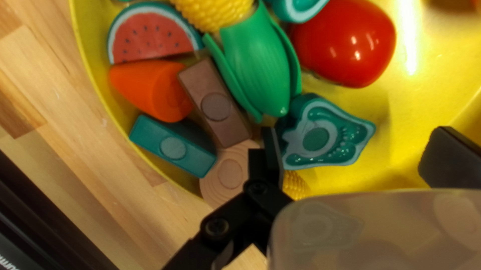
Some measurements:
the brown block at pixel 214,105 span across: 0.02 m
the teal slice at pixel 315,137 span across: 0.06 m
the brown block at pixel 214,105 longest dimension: 0.05 m
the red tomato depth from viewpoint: 0.13 m
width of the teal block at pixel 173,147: 0.03 m
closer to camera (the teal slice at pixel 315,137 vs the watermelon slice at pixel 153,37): the watermelon slice
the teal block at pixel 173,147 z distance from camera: 0.16 m
